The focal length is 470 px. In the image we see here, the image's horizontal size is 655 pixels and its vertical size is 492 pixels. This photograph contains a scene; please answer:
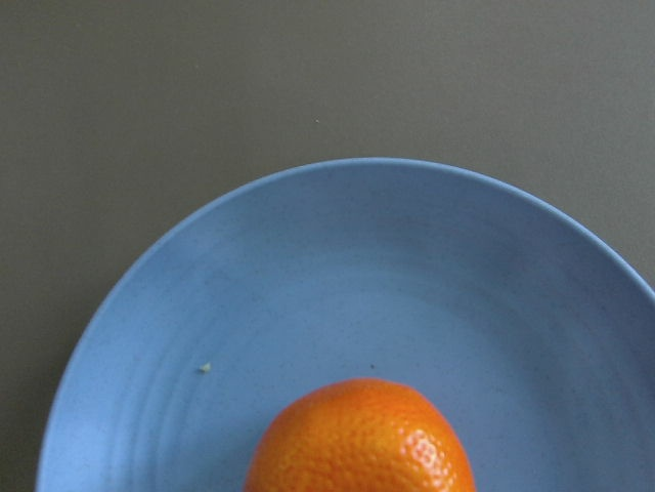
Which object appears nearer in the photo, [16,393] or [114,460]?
[114,460]

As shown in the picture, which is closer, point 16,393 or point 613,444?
point 613,444

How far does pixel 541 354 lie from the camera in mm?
176

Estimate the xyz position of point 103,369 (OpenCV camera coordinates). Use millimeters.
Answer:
(-82, 46, 173)

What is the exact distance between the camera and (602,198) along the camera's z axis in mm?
192

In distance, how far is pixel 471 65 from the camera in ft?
0.690

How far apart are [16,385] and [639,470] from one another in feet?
0.797

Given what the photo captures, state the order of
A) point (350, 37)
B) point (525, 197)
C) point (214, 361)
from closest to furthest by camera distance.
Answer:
point (525, 197) → point (214, 361) → point (350, 37)

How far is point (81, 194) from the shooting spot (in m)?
0.216

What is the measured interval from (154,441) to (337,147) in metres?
0.140

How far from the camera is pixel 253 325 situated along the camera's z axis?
0.628ft

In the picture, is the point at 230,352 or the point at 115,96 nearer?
the point at 230,352

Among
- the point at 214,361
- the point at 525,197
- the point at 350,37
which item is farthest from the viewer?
the point at 350,37

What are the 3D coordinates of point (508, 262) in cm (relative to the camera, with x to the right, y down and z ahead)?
(6.6, 0.7, 17.5)

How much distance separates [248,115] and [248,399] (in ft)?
0.405

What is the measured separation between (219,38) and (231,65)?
0.016 metres

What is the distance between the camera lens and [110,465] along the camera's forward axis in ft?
0.572

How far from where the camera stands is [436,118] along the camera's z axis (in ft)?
0.678

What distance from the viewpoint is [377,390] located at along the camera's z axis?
5.77 inches

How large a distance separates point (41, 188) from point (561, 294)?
226mm

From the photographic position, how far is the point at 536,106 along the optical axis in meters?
0.203

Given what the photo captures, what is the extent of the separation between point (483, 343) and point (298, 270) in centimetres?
7.8

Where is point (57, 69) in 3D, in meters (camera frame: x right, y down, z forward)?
(-0.132, -0.086, 0.231)
